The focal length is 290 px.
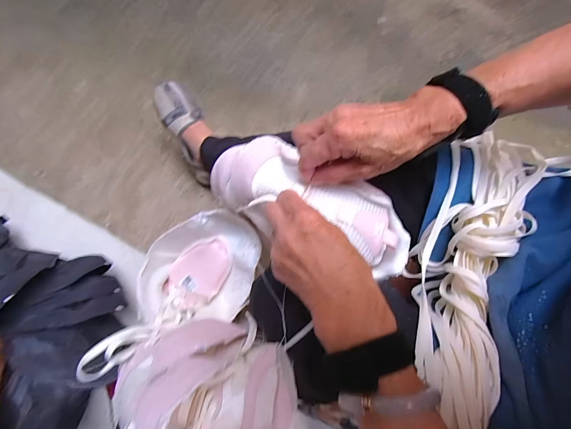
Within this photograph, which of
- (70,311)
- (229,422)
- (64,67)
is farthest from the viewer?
(64,67)

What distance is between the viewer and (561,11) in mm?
880

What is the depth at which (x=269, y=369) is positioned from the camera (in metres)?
0.251

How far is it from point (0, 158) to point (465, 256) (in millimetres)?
986

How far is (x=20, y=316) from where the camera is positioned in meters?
0.480

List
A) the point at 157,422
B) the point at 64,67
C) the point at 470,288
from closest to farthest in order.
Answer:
the point at 157,422, the point at 470,288, the point at 64,67

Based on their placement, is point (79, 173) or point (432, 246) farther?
point (79, 173)

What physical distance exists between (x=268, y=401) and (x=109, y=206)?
0.635 m

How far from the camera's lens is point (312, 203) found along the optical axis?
30.0cm

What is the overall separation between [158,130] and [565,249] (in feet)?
2.603

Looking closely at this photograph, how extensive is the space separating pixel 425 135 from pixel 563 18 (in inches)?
43.68

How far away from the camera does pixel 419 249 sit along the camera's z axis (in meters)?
0.344

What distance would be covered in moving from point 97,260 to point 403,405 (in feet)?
1.974

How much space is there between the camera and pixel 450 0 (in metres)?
0.874

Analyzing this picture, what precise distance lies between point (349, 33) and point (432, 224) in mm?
732

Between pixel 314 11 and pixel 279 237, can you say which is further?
pixel 314 11

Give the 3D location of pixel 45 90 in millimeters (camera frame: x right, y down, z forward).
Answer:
(-641, -330, 775)

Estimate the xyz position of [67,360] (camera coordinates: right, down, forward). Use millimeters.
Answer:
(-353, 236, 470)

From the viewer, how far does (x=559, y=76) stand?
22.2cm

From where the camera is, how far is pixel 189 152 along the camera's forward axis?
2.024 ft

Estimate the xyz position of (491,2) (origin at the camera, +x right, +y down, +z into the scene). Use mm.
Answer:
(620, -636, 872)

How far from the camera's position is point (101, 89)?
0.777 metres

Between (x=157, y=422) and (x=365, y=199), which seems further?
(x=365, y=199)
